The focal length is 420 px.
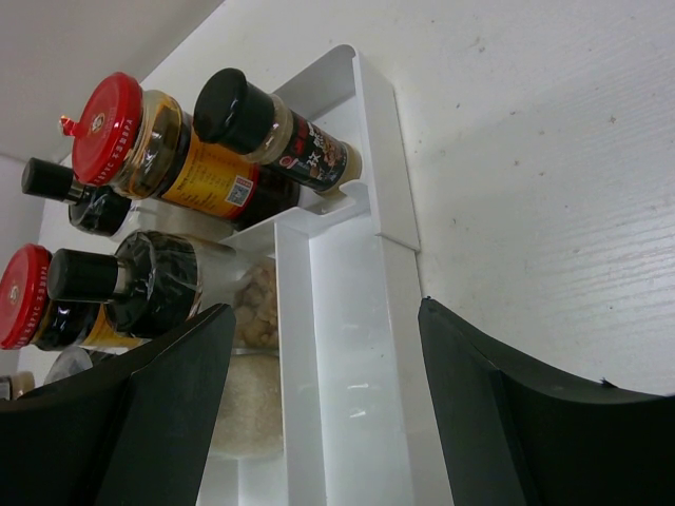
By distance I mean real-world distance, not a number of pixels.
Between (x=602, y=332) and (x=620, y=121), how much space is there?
0.099 m

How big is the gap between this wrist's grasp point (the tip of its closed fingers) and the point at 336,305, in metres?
0.119

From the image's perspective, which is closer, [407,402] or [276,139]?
[407,402]

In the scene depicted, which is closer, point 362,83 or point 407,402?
point 407,402

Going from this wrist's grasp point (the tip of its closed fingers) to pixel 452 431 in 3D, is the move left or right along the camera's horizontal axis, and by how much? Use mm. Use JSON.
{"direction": "right", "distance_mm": 35}

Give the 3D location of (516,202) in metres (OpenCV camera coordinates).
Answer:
(0.092, -0.028, 0.215)

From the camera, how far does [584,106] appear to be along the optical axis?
203 mm

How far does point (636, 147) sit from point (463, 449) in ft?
0.548

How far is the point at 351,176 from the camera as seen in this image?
27.7 centimetres

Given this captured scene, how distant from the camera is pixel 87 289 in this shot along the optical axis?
194mm

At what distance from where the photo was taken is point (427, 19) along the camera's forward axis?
0.277 m

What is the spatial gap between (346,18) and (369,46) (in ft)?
0.148

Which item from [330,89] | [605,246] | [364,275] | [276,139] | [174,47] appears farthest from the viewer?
[174,47]

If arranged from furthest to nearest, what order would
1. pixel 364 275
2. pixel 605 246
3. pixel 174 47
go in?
pixel 174 47, pixel 364 275, pixel 605 246

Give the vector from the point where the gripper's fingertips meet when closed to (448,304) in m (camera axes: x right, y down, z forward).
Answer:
(0.064, 0.007, 0.076)

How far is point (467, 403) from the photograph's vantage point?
0.311 feet

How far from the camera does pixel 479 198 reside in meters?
0.227

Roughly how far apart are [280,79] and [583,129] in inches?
10.09

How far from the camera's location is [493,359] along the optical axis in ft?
0.293

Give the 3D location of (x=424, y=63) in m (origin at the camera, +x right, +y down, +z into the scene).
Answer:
(0.056, -0.127, 0.271)

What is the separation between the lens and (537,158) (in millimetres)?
212

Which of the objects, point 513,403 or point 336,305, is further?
point 336,305

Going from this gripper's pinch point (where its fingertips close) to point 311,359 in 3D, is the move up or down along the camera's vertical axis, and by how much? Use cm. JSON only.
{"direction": "down", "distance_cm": 4.6}

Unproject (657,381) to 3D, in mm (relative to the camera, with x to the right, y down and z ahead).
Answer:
(127, 50, 164)

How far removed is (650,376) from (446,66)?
201 millimetres

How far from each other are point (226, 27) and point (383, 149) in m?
0.320

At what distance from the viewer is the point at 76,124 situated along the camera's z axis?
0.812ft
